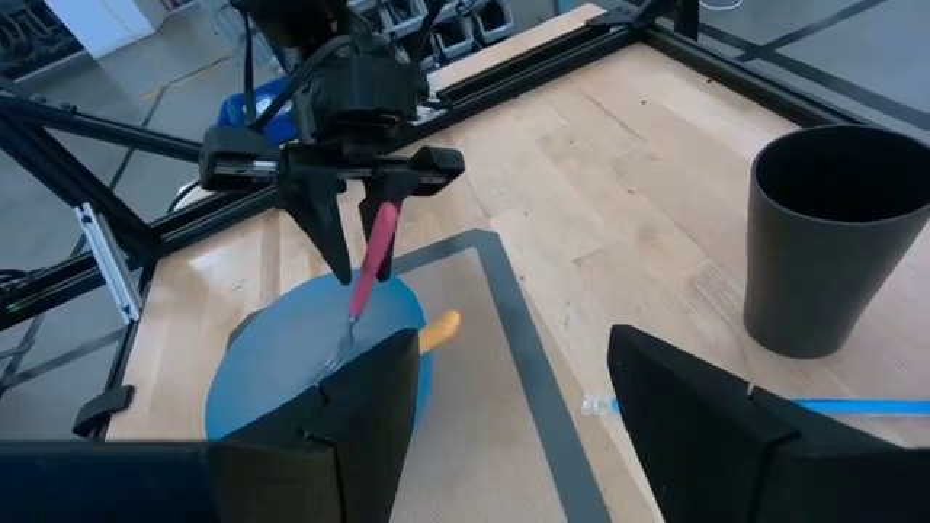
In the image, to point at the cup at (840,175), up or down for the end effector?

Camera frame says up.

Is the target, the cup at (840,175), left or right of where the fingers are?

Right, as far as I can tell.

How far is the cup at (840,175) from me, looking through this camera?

26.0 centimeters or so.

